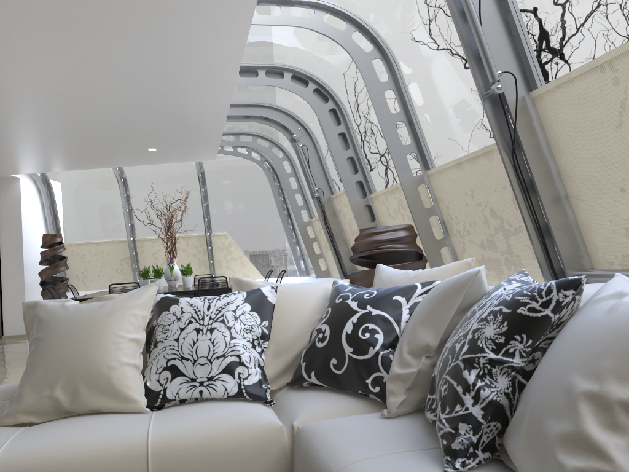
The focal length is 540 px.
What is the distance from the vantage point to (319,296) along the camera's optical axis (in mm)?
2533

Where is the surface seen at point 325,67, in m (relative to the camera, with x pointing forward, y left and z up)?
(5.87, -0.12, 1.82)

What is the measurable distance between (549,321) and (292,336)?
1294 millimetres

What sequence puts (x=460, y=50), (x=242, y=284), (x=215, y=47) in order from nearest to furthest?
(x=242, y=284) → (x=460, y=50) → (x=215, y=47)

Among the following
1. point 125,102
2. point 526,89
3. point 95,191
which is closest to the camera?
point 526,89

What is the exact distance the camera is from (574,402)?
39.3 inches

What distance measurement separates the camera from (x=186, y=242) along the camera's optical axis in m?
11.1

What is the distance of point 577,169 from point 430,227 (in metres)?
1.82

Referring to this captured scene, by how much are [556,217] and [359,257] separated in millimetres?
1477

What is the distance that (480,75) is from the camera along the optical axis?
3.30m

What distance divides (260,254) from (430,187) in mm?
6758

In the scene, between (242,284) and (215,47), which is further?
(215,47)

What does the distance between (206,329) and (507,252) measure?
2.65 metres

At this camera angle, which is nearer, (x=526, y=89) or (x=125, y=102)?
(x=526, y=89)

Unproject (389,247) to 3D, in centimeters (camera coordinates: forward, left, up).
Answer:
(383, -52, -8)

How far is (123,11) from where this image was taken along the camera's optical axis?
12.9 ft

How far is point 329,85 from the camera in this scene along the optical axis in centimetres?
619

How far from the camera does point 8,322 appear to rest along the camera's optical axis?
983cm

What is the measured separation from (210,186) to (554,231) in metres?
8.44

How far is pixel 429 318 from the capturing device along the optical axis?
5.85ft

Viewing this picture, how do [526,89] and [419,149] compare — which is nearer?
[526,89]

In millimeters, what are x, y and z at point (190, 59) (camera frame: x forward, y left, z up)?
(4914, 1117, 1593)

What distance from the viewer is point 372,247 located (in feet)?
12.7
